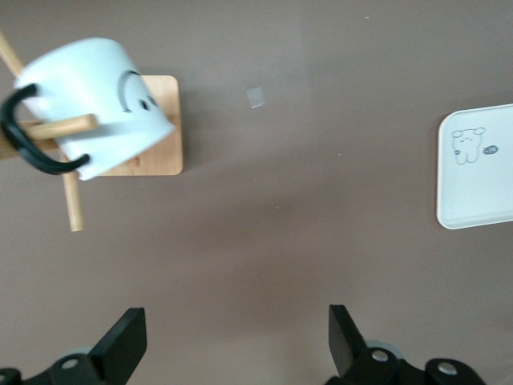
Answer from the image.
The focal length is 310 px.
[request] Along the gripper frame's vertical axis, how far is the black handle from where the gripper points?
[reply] 98 millimetres up
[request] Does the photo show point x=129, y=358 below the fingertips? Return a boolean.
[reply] true
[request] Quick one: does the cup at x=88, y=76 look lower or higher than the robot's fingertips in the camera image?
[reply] higher
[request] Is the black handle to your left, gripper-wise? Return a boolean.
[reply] true
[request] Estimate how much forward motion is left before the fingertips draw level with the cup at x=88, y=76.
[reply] 69 millimetres
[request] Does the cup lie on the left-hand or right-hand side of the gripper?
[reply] left
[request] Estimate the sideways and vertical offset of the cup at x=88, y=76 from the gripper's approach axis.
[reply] 112 millimetres left, then 142 millimetres up
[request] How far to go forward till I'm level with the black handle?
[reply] 49 millimetres
